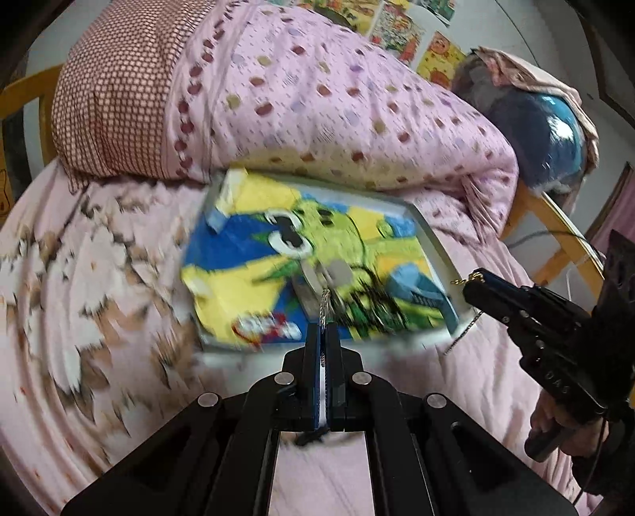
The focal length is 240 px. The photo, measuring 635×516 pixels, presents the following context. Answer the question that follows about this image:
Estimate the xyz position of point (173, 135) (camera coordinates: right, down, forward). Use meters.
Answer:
(-0.173, -0.159, 0.222)

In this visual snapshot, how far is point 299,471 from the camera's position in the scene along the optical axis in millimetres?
141

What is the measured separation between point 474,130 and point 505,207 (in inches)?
8.95

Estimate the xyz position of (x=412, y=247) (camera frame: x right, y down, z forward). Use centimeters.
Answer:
(16.1, -3.5, 39.6)

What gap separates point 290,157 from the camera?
0.980 ft

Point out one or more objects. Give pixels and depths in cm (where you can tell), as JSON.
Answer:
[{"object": "rolled pink dotted quilt", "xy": [318, 103], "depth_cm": 25.2}, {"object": "gold chain", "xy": [460, 280]}, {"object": "checked pillow", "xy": [115, 99]}]

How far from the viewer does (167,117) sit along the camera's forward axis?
0.204 m

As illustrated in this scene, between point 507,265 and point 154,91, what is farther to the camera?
point 507,265

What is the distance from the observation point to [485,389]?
0.245 meters

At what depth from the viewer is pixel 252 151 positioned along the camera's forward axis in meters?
0.274

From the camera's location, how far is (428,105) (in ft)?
0.998

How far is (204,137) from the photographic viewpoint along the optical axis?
0.776 feet

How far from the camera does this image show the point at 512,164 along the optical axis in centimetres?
35.5

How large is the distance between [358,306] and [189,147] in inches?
11.02

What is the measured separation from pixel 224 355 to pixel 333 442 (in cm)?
11.9

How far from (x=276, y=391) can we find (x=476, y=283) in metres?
0.143

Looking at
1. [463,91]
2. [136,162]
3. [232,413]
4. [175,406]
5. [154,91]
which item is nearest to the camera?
[232,413]
